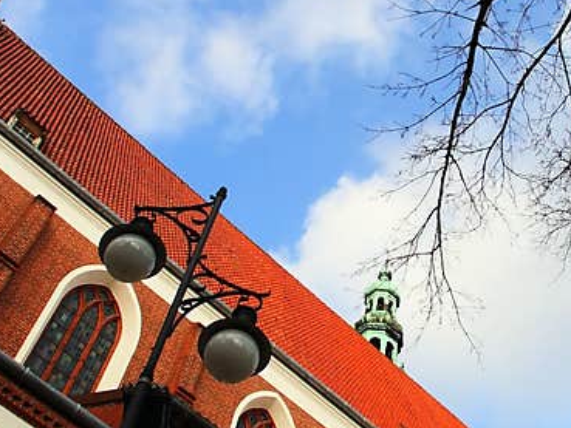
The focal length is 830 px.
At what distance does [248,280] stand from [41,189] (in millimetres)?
6062

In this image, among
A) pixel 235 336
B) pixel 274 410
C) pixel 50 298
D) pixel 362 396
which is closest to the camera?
pixel 235 336

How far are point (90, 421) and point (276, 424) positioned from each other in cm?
560

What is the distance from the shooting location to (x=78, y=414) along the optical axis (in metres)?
9.51

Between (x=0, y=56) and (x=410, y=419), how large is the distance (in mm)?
12142

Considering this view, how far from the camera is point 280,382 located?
14.9m

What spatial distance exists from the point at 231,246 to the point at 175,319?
13926 mm

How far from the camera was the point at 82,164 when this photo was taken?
52.5ft

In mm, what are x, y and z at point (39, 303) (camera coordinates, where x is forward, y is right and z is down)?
(12088, -3376, 1276)

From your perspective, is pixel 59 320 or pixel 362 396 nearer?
pixel 59 320

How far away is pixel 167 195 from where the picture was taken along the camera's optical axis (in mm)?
18519

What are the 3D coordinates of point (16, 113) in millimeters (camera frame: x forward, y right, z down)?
(14323, -4285, -1587)

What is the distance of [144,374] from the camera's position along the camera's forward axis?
519cm

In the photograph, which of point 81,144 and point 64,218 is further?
point 81,144

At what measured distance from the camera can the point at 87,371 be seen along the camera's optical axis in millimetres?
12279

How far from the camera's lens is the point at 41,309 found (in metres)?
12.1

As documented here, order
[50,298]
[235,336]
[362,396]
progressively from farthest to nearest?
[362,396] > [50,298] > [235,336]

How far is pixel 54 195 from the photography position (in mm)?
13482

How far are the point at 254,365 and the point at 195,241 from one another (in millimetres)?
1456

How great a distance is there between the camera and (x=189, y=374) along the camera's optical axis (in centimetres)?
1336

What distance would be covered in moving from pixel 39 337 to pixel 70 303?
36.1 inches

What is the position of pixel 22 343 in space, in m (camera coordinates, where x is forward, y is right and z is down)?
(11.54, -3.45, 1.75)

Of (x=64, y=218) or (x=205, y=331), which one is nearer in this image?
(x=205, y=331)
